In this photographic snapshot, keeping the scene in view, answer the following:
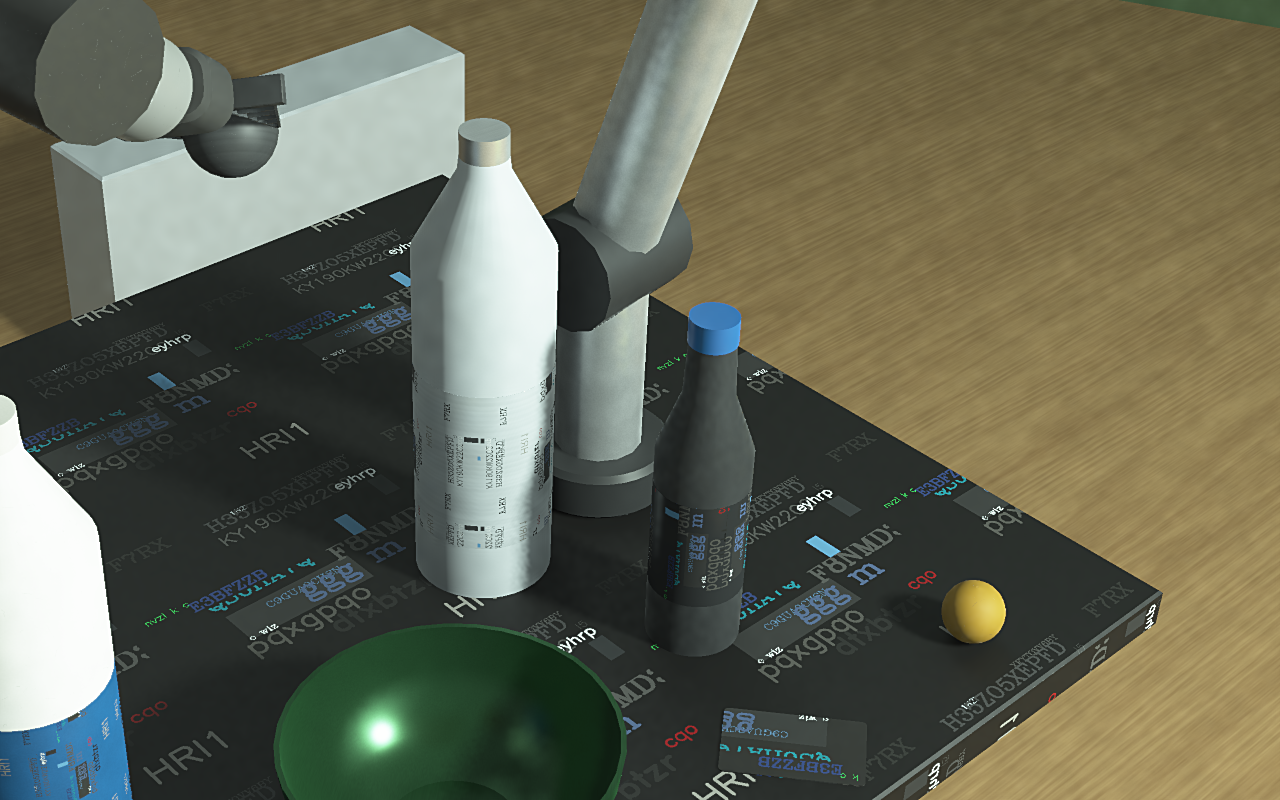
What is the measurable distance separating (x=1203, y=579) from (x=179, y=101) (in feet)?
6.084

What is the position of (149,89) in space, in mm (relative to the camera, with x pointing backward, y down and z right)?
(-1014, -149, -235)

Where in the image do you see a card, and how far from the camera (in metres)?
(793, 747), 1.250 metres

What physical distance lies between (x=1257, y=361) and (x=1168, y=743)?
2.826 feet

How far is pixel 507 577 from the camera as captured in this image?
4.417ft

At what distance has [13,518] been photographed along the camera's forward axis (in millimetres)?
969

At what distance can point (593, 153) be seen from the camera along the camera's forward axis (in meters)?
1.300

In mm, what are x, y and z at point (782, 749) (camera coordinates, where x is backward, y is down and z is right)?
(-1248, 206, 84)

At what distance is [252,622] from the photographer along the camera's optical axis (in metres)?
1.322

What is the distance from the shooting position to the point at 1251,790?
234.6 centimetres

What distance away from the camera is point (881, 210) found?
133.84 inches

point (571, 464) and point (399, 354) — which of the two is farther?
point (399, 354)

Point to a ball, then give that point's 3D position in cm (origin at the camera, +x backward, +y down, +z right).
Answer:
(973, 611), at (-131.1, 13.1, 20.7)

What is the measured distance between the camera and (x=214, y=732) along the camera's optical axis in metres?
1.240

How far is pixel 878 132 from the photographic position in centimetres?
362.6

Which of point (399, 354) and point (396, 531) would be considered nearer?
point (396, 531)

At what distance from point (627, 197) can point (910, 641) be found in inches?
13.05

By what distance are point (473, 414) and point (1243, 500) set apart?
177.2cm

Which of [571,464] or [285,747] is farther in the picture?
[571,464]
